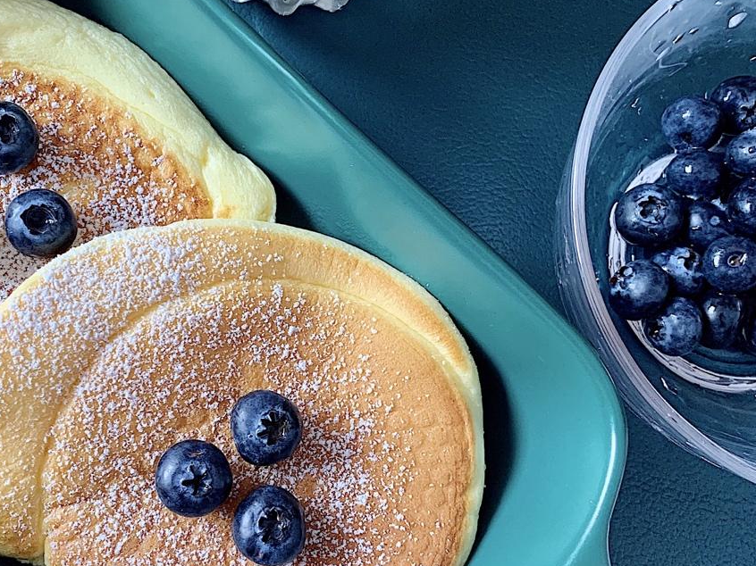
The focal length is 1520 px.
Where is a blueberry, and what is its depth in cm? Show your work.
Location: (270, 527)
Edge pixels: (264, 485), (273, 565)
Span in pixels = sqrt((273 - 264)^2 + (565 - 485)^2) = 81 px
Physical span: about 1.7 cm
Depth = focal length * physical span / span in pixels = 1520 * 1.7 / 81 = 31.9 cm
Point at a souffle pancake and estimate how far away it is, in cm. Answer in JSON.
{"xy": [181, 382], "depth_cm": 32.7}
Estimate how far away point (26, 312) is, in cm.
31.6
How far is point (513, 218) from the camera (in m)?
0.37
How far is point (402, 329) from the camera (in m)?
0.34
